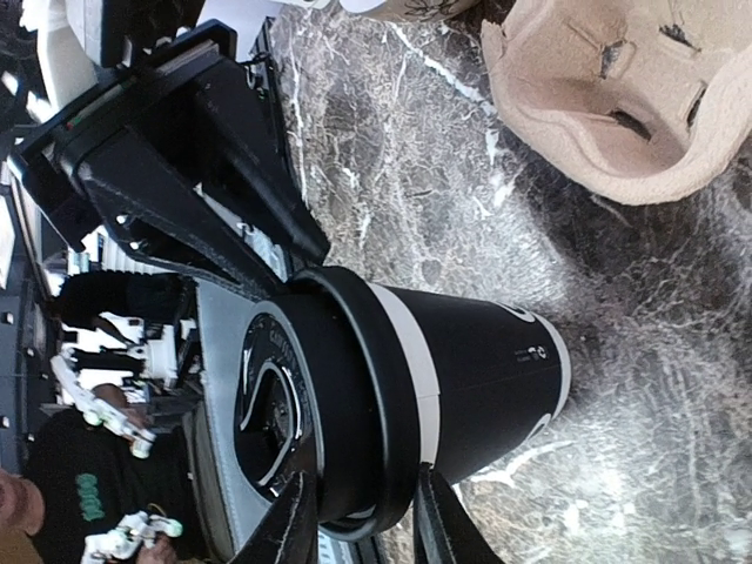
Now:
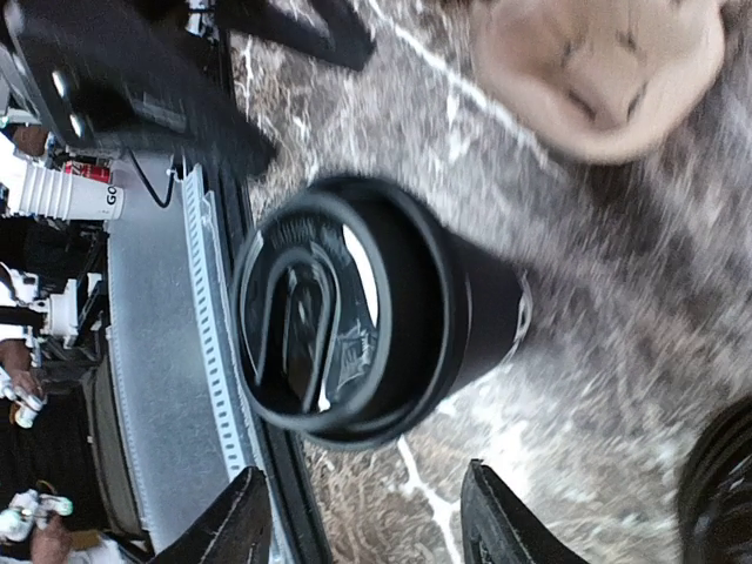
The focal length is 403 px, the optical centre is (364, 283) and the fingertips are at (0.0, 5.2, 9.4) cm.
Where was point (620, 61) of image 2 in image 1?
[670, 61]
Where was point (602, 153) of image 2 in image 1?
[653, 189]
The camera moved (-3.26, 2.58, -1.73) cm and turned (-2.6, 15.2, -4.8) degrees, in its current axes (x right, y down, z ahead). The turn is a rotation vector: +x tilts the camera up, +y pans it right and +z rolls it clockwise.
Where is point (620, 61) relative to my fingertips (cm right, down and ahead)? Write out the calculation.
Match in image 1: (670, 61)
Lens distortion: too large to triangulate
Depth ≈ 15.5 cm
Right of the camera ≈ 13.0 cm
Down from the camera ≈ -11.3 cm
Offset = (right, down, depth) - fingertips = (13.0, -11.3, 15.5) - (0.0, 5.2, 9.4) = (13.0, -16.5, 6.1) cm
Would the fingertips close on that exact spot? no
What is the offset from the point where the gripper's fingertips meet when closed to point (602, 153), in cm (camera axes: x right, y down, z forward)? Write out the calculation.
Match in image 1: (653, 189)
Lens distortion: significant, but it mostly cancels in the depth
Corrected for the turn = (653, 189) rotated by (2.6, -15.2, 4.8) degrees = (522, 201)
Parallax in x = 522 - 602 = -80 px
Pixels from centre = 522 - 364 = 158 px
Depth = (focal length · move right - pixels from centre · move ahead) / parallax = (403 · (-3.26) - 158 · (-1.73)) / (-80) = (-1313.78 - (-273.34)) / (-80) = -1040.44 / (-80) = 13.0 cm
Right of the camera ≈ 9.0 cm
Down from the camera ≈ -4.9 cm
Offset = (right, down, depth) - fingertips = (9.0, -4.9, 13.0) - (0.0, 5.2, 9.4) = (9.0, -10.1, 3.6) cm
Would the fingertips close on that exact spot? no
